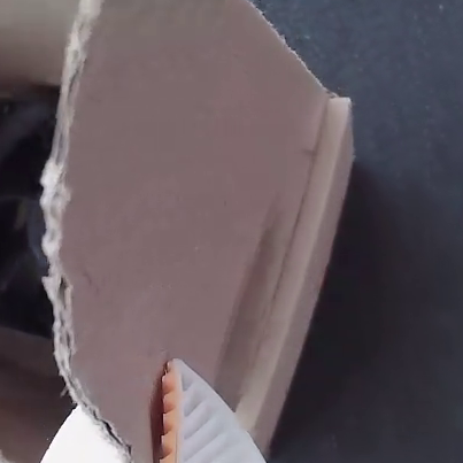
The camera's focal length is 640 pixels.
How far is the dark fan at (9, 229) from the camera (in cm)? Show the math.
Actual span: about 10.2 cm
Opposite edges: (7, 327), (12, 98)
Span in the image = sqrt((12 - 7)^2 + (327 - 98)^2) = 229 px
Depth = focal length * actual span / span in the image = 640 * 10.2 / 229 = 28.5 cm
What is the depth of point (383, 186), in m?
0.226
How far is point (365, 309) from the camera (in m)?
0.228
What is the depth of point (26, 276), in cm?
26.6
